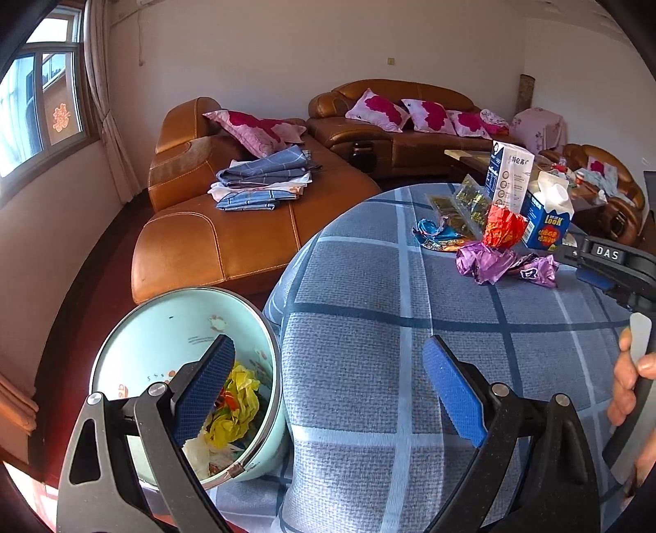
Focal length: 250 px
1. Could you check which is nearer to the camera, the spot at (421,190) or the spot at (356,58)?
The spot at (421,190)
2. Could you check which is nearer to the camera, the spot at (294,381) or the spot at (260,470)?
The spot at (294,381)
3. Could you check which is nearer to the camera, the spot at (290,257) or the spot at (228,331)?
The spot at (228,331)
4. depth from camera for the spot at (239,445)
Around 25.8 cm
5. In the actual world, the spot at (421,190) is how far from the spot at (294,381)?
Around 34.9 cm
